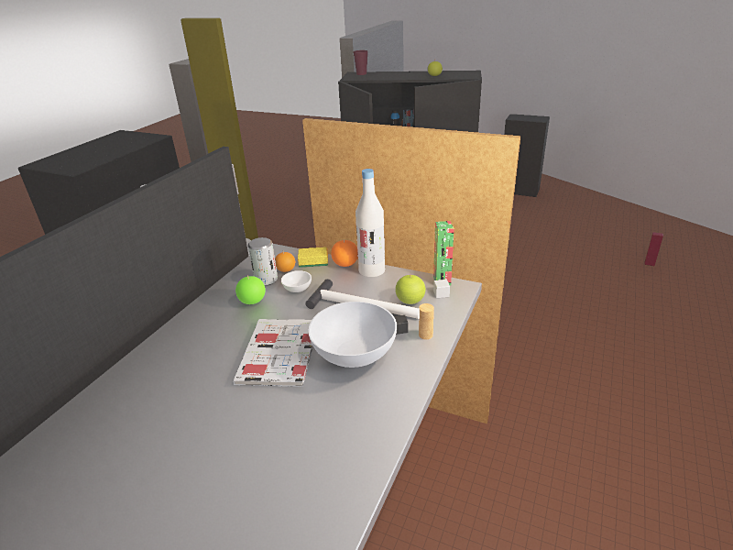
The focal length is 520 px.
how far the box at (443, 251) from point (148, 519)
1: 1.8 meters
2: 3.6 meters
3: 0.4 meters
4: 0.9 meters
4
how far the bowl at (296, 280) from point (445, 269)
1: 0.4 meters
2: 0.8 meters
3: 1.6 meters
1
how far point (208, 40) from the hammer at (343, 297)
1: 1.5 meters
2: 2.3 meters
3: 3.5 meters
1
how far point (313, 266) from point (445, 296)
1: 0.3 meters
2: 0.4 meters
2
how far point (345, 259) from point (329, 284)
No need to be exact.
0.1 meters
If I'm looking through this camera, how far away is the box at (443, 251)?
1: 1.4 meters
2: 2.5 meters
1
